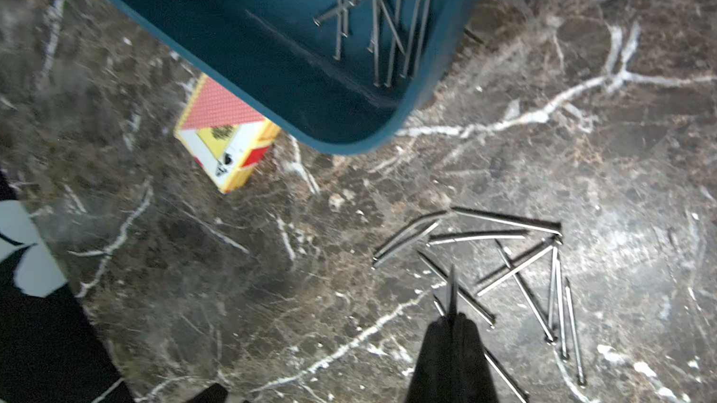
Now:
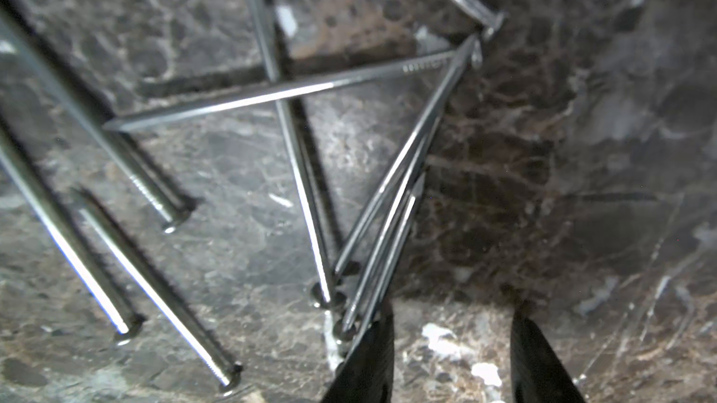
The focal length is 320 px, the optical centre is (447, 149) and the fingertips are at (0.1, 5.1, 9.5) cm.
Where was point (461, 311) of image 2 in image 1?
[609, 334]
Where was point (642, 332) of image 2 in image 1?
[705, 320]
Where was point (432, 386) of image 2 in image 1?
[620, 384]
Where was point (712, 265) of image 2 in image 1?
[705, 275]
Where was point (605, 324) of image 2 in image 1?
[682, 321]
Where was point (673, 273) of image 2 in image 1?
[691, 285]
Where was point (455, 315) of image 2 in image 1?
[607, 337]
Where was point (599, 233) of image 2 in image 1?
[642, 279]
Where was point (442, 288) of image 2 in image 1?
[594, 324]
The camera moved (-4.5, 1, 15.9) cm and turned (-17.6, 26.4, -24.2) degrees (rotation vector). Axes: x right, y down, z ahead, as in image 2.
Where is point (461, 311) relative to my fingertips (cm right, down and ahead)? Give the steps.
In image 1: (609, 334)
Lens distortion: small, but non-square pixels can throw off triangulation
Depth: about 9.3 cm
Right of the camera: about 0.4 cm
Down from the camera: about 4.4 cm
Offset = (right, down, depth) - fingertips = (0.4, 4.4, 9.3) - (0.1, 5.1, 9.5) = (0.3, -0.7, -0.2) cm
Would the fingertips close on that exact spot? yes
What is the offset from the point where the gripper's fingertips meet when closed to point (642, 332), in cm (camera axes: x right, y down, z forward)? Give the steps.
In image 1: (705, 320)
Lens distortion: small
With the camera's turn undone = (705, 320) rotated by (17.6, -26.4, 24.2) degrees = (459, 231)
Disparity in x = 459 - 642 = -183 px
Pixels from centre = 459 - 447 = 12 px
Depth = (focal length * move right - pixels from centre * move ahead) / disparity = (320 * (-4.5) - 12 * 15.9) / (-183) = (-1440 - 190.8) / (-183) = -1630.8 / (-183) = 8.9 cm
Right of the camera: about 5.5 cm
Down from the camera: about 4.8 cm
Offset = (right, down, depth) - fingertips = (5.5, 4.8, 8.9) - (0.1, 5.1, 9.5) = (5.4, -0.3, -0.6) cm
Would the fingertips close on that exact spot? no
